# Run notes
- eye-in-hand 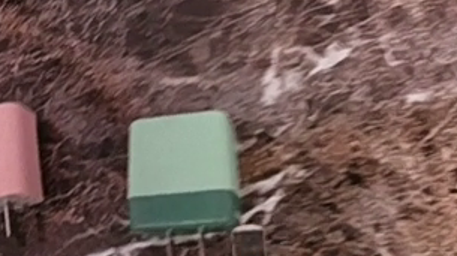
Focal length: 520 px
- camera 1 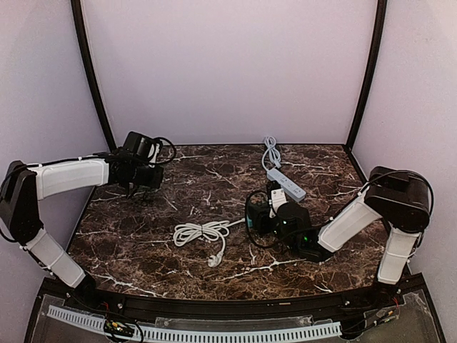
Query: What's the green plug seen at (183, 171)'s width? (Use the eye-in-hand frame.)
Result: Around 0.043 m
